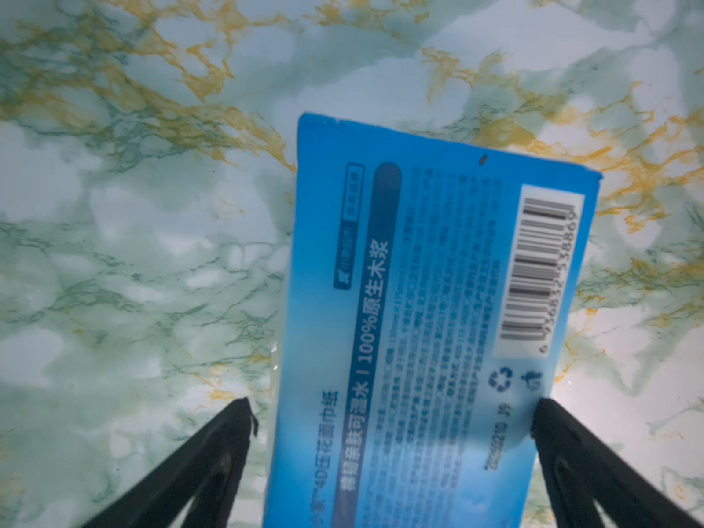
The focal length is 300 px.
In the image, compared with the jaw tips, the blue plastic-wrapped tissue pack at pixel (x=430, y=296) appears higher.
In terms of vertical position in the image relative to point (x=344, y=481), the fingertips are further up.
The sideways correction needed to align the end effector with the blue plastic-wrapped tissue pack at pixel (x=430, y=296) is 12 millimetres to the right.
